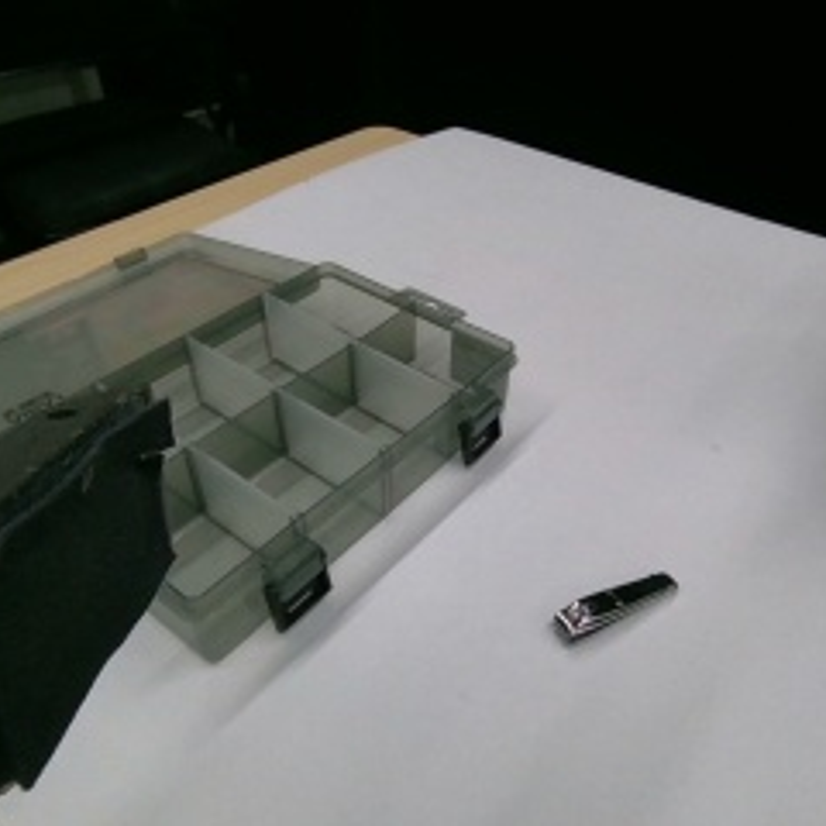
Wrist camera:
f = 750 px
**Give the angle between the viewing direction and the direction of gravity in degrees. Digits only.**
50

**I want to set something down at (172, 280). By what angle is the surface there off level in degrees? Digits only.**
1

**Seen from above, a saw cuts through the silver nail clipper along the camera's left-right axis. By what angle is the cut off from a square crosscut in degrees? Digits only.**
65

